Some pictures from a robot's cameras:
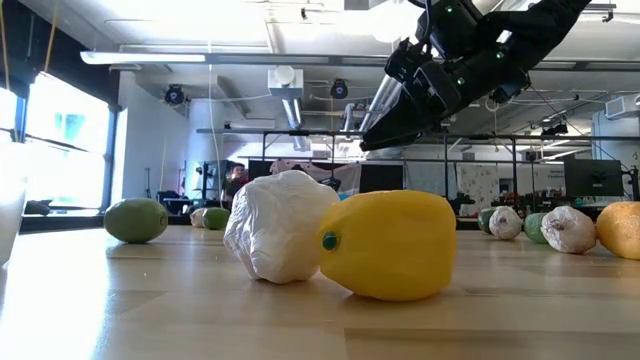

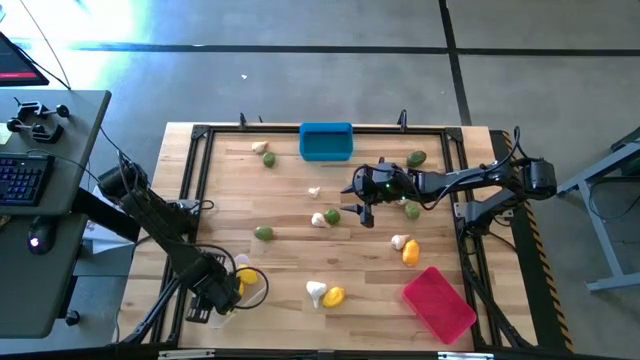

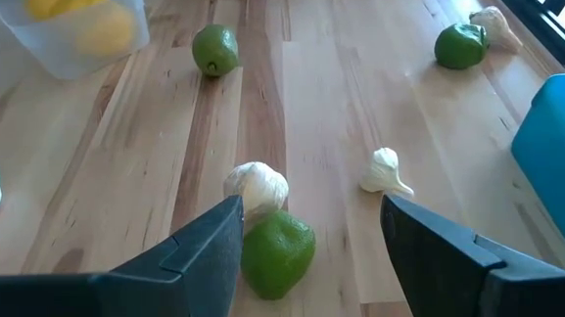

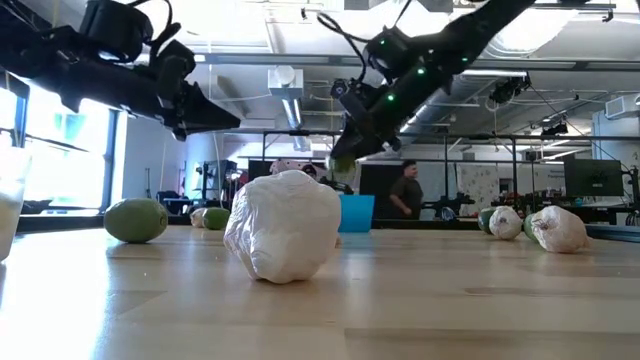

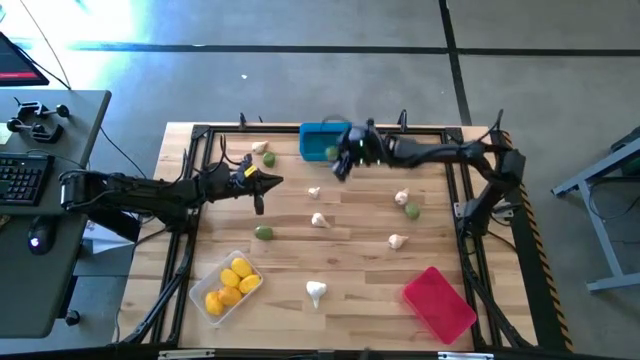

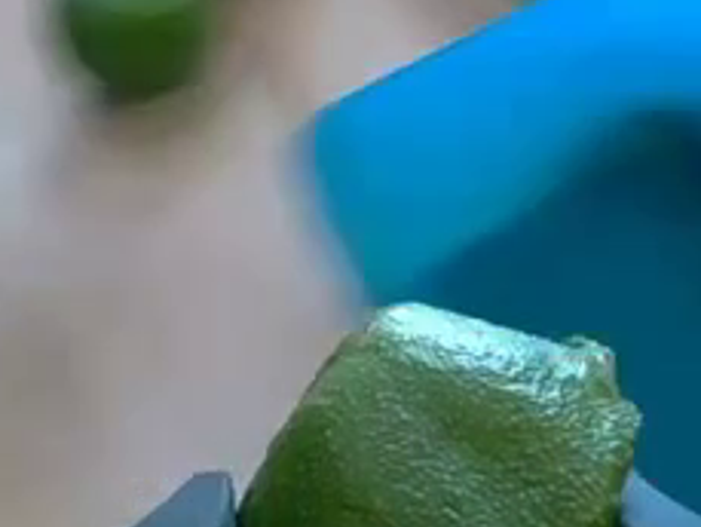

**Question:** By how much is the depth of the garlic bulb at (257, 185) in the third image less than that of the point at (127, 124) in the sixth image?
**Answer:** 107 mm

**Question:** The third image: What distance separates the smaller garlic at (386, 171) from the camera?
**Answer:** 232 mm

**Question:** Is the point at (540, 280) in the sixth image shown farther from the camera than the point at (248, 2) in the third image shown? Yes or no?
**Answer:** No

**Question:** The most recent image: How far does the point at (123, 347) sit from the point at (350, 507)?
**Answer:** 191 mm

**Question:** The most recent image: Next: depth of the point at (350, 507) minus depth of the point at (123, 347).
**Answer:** -180 mm

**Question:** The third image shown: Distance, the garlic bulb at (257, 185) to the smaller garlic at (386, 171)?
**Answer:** 95 mm

